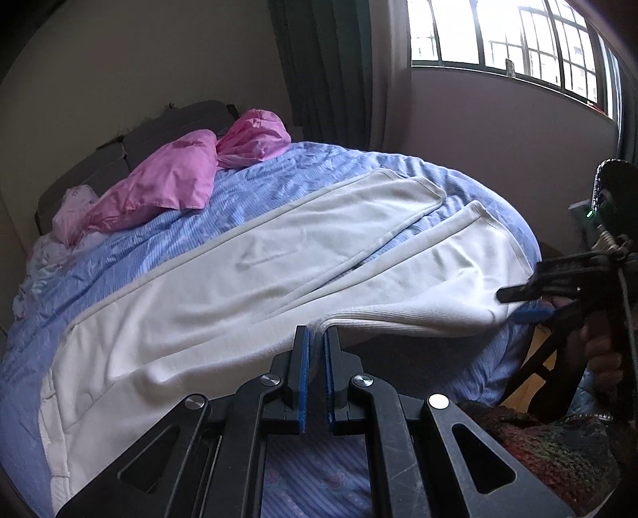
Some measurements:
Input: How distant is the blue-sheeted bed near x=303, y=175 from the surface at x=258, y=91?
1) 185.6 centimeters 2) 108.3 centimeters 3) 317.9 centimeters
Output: 1) 185.6 centimeters
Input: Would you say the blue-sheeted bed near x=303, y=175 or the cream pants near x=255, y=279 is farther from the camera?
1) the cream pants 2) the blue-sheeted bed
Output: 2) the blue-sheeted bed
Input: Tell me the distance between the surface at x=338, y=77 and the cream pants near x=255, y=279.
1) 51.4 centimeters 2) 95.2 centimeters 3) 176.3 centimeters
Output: 3) 176.3 centimeters
